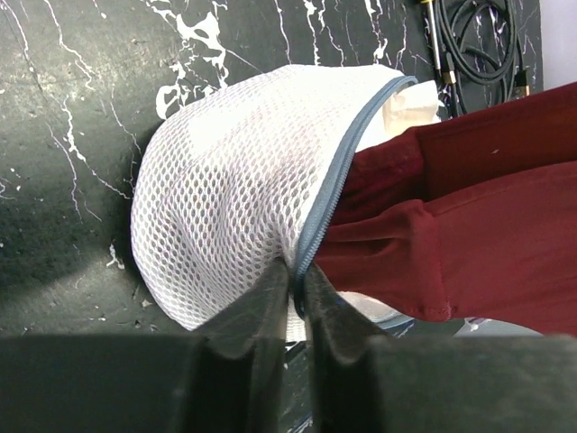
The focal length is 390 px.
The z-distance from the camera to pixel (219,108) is 18.9 cm.
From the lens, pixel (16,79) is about 19.3 cm away.
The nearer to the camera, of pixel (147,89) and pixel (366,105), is pixel (366,105).
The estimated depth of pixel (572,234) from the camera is 13.1 cm.
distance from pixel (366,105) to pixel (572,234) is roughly 8.7 cm
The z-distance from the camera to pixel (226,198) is 15.7 cm.
